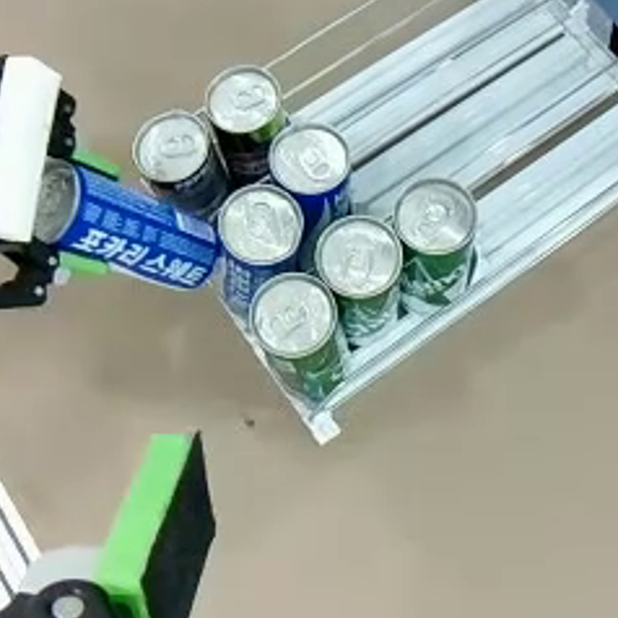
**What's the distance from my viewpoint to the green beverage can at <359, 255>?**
~0.555 m.

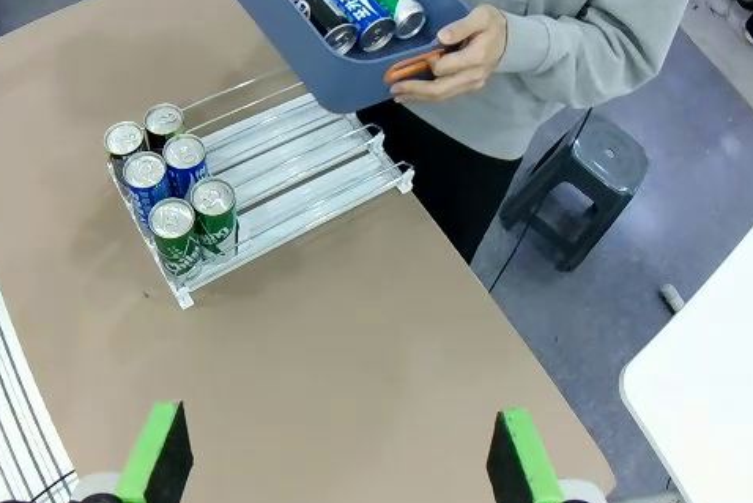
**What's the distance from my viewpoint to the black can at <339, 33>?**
~0.601 m.

